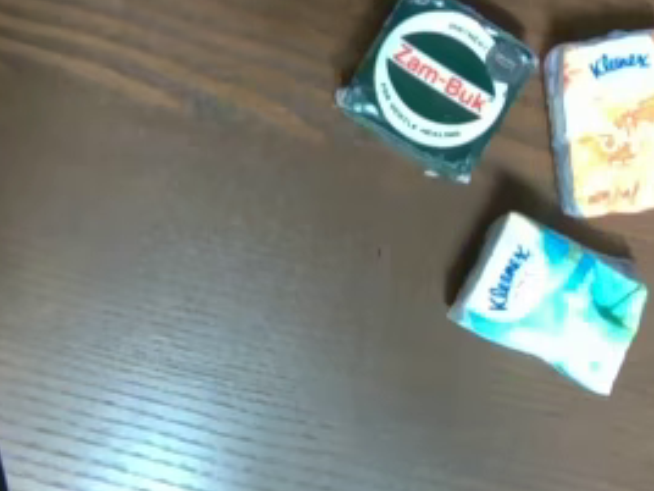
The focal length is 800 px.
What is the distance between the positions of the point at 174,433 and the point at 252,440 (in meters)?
0.033

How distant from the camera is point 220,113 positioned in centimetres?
33.7

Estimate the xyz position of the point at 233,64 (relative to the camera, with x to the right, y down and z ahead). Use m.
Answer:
(-0.039, -0.077, 0.335)

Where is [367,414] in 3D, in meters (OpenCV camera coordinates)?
(0.018, 0.073, 0.351)

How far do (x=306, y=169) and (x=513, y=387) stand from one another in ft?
0.439

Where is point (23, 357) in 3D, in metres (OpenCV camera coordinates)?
(-0.125, 0.046, 0.339)

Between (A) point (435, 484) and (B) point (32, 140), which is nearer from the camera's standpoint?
(B) point (32, 140)

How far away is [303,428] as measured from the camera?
0.349 meters

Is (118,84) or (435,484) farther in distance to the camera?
(435,484)

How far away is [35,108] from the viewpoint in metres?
0.331

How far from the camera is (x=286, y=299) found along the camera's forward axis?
0.345 m

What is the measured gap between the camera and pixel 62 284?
0.337 meters

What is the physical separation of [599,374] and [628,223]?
73 mm

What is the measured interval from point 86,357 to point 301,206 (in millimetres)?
109

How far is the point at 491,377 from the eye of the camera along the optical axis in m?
0.354

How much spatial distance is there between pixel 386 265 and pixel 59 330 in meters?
0.139

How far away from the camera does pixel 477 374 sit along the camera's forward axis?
0.353 metres

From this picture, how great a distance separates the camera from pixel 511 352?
0.354 m

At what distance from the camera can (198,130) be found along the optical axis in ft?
1.104

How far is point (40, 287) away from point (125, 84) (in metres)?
0.091
